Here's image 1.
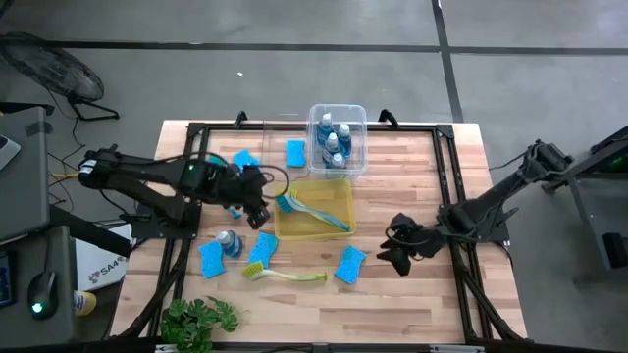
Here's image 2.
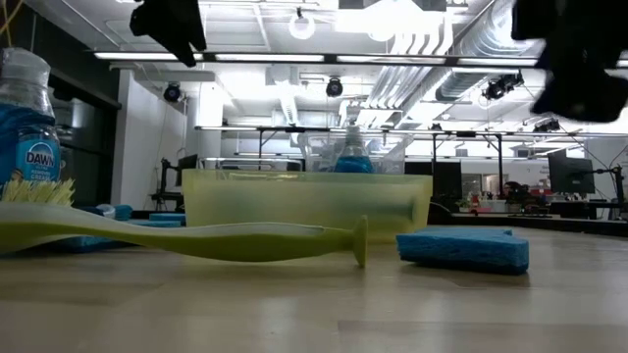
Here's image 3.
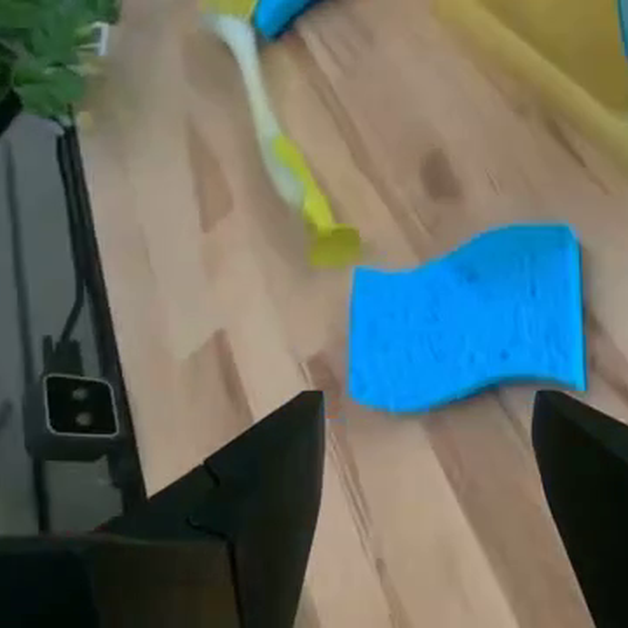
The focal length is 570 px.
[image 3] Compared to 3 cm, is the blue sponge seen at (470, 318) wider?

Yes

